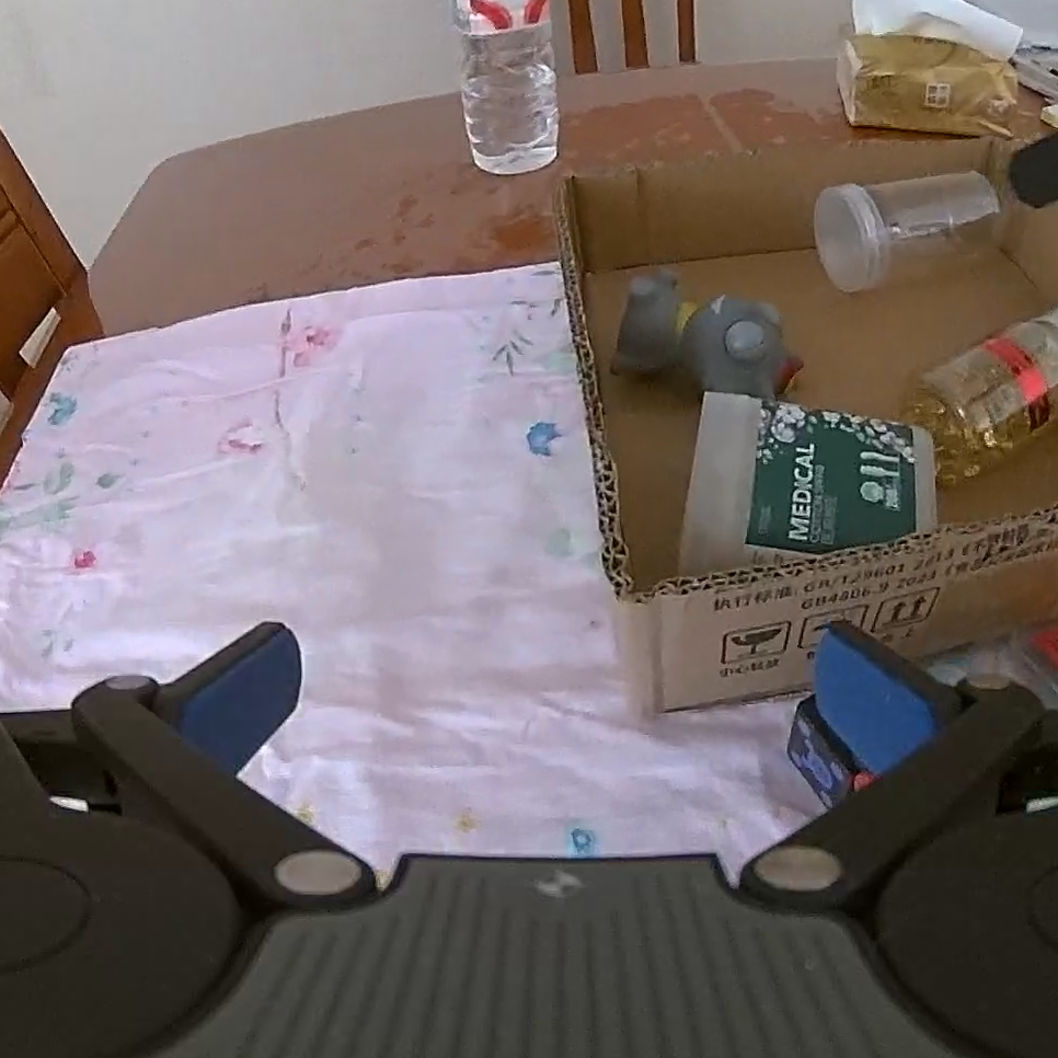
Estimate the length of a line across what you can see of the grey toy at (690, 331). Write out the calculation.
Physical size ≈ 6.9 cm
Endpoints: (622, 316), (791, 354)
Size in pixels = √((791 − 622)² + (354 − 316)²) = 173 px
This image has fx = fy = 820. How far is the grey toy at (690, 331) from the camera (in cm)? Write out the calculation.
Distance from the camera = focal length × physical size / size in pixels = 820 × 6.9 / 173 = 32.7 cm
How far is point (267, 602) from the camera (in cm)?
29.9
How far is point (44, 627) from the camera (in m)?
0.299
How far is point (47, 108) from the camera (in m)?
1.135
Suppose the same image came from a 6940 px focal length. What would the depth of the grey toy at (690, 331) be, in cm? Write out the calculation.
Distance from the camera = focal length × physical size / size in pixels = 6940 × 6.9 / 173 = 276.8 cm
